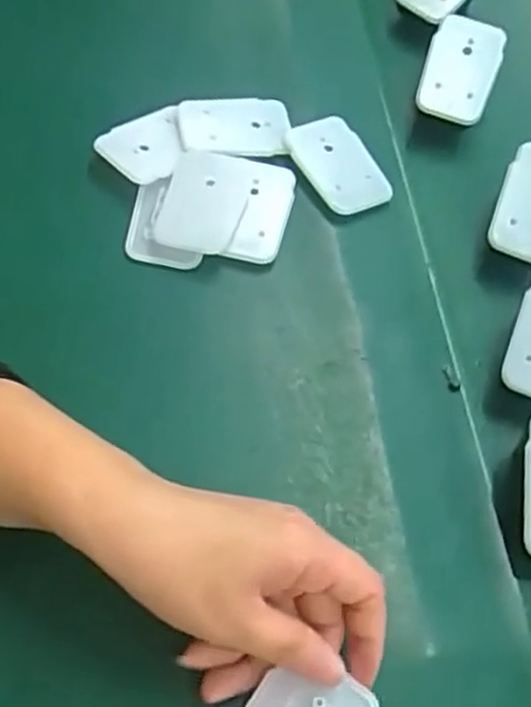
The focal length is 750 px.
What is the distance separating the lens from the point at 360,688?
0.984 ft

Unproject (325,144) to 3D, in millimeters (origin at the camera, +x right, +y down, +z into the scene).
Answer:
(35, -122, 448)

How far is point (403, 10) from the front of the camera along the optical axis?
20.32 inches

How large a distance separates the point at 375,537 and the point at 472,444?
7.3cm

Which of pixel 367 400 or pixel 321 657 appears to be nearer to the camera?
pixel 321 657

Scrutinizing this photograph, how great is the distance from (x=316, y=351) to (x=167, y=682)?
0.177 m

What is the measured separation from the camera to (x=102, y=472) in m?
0.283

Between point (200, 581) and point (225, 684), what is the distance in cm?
6.1

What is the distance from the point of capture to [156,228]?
0.417 m

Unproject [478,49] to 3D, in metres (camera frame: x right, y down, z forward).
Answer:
(0.130, -0.184, 0.468)

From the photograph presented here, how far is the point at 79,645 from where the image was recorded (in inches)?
12.28

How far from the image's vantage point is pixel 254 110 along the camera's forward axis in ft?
1.512

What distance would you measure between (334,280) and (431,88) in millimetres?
145

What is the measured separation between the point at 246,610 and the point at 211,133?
0.283 metres

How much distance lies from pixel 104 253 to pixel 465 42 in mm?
270

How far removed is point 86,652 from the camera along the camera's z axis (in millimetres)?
312

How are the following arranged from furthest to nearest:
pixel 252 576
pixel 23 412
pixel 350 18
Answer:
1. pixel 350 18
2. pixel 23 412
3. pixel 252 576

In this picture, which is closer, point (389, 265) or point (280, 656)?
point (280, 656)

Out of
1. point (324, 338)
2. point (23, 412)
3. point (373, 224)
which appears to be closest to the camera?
point (23, 412)

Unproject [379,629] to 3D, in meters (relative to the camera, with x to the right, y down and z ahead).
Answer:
(0.046, 0.111, 0.297)

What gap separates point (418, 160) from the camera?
1.596 ft

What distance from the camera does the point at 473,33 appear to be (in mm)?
471

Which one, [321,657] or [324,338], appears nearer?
[321,657]
